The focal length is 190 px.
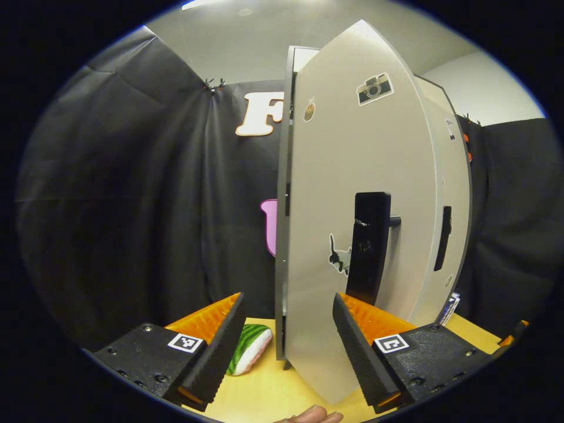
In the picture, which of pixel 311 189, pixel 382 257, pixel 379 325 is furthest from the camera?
pixel 311 189

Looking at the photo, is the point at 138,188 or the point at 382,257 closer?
the point at 382,257

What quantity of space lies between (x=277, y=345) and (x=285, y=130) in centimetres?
52.4

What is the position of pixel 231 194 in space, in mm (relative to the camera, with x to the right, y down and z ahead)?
(-223, -84, 809)

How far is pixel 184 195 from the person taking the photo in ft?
2.342

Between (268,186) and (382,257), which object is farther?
(268,186)

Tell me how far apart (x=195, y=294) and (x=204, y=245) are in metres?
0.266

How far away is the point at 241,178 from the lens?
804 millimetres

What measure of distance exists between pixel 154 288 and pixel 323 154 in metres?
0.699

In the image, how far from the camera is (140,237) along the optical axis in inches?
18.67

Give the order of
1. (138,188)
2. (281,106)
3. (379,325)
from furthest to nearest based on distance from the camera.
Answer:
(281,106), (138,188), (379,325)

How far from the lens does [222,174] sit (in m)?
0.808

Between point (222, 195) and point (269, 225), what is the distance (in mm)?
262

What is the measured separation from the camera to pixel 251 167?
0.799 m

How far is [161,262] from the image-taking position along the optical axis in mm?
567

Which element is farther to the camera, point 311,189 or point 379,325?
point 311,189

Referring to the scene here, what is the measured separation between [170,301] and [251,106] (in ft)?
3.478

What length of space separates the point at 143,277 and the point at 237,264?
0.440 m

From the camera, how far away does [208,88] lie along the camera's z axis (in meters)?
0.762

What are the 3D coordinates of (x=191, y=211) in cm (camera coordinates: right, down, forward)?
(-39.4, -0.2, 74.7)

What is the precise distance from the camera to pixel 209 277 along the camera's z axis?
81.6 cm

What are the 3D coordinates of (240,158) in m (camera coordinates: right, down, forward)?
(-0.188, -0.268, 0.801)

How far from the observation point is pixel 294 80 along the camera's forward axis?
0.316 metres
